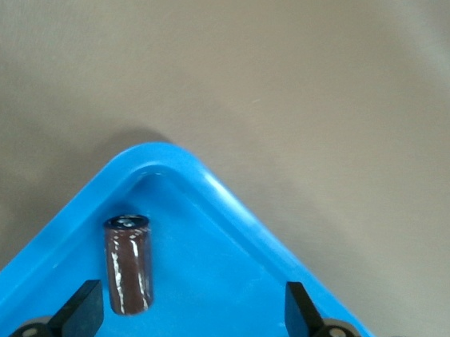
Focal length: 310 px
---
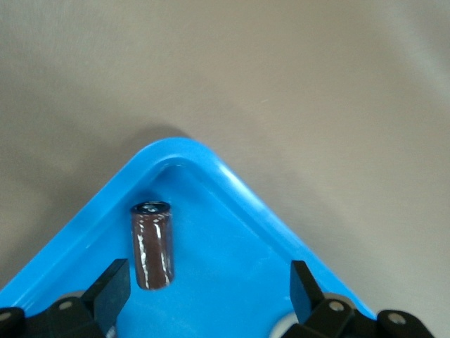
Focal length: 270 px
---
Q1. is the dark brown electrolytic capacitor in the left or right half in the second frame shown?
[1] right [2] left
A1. [2] left

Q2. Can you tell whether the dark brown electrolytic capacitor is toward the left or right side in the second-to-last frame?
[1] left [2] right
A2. [1] left

